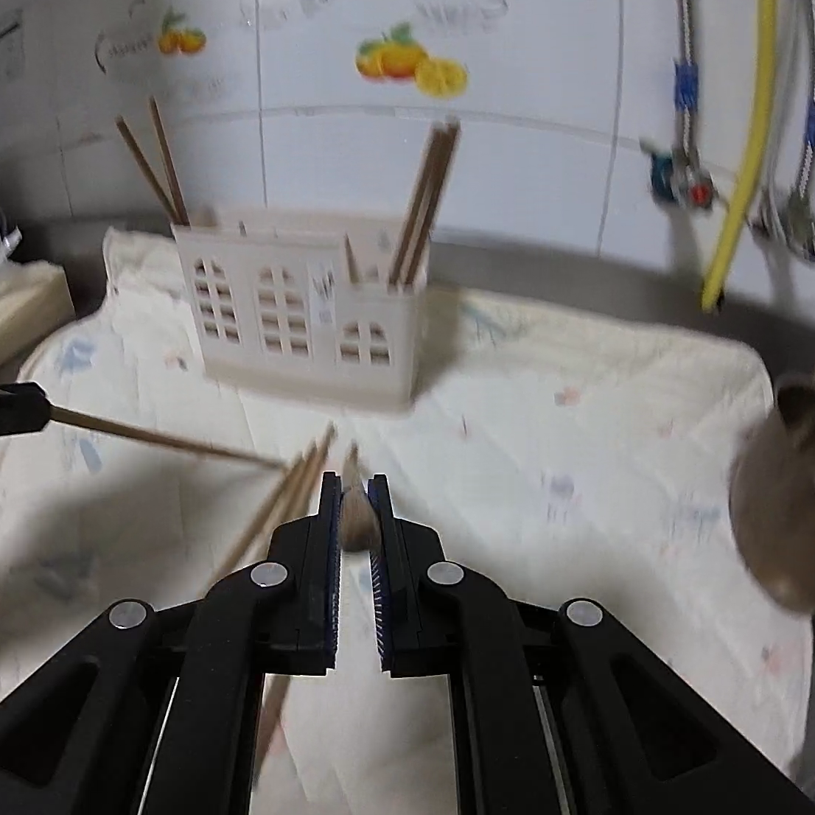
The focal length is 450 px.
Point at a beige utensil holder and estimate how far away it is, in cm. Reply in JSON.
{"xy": [298, 313], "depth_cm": 32.7}
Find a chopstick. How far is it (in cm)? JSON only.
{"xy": [150, 177], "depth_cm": 29.2}
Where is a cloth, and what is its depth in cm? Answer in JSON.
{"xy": [564, 449], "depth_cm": 32.0}
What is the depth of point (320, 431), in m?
0.346
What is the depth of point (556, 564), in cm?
23.8
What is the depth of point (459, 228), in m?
0.397
